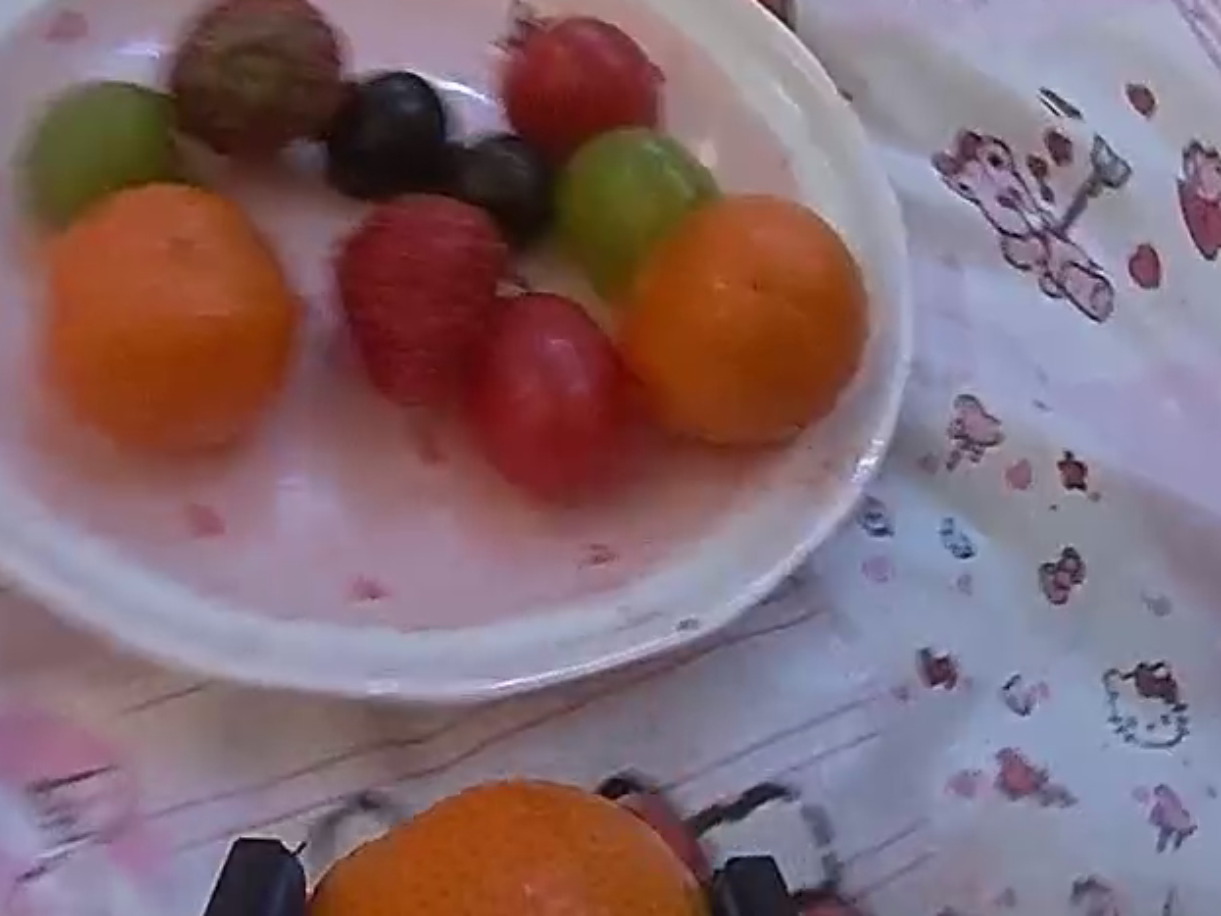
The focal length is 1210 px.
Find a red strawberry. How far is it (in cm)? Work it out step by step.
Location: (420, 271)
Opposite edges: (338, 276), (491, 319)
Size in the image = sqrt((491 - 338)**2 + (319 - 276)**2) = 159 px
True size ~ 2.7 cm
Distance from the camera = focal length * true size / size in the image = 1210 * 2.7 / 159 = 20.5 cm
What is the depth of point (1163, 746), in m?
0.199
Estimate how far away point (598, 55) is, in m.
0.222
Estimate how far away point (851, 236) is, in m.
0.222
